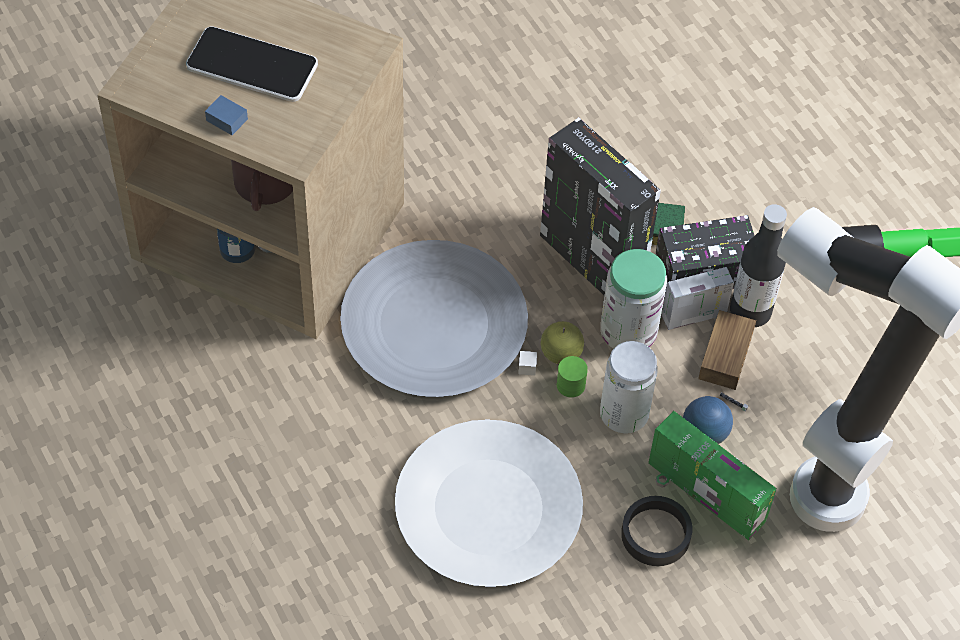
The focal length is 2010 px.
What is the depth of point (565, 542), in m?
2.621
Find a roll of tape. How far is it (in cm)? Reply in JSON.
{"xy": [663, 506], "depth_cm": 266.2}
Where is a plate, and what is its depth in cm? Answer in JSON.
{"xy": [434, 318], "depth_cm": 282.3}
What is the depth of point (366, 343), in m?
2.788
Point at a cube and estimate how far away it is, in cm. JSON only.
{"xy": [527, 363], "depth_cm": 276.4}
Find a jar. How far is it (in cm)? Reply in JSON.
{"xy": [633, 298], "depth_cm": 269.0}
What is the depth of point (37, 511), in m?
2.646
